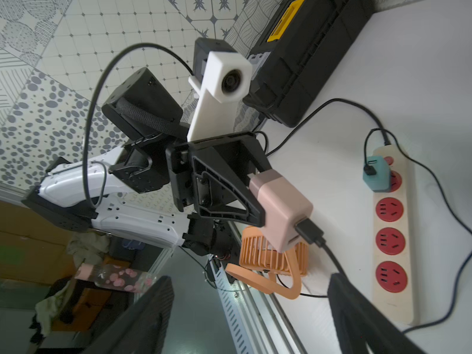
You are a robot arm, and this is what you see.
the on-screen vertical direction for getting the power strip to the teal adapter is up
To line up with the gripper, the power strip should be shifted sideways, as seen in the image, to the left.
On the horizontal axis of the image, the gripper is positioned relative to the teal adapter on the left.
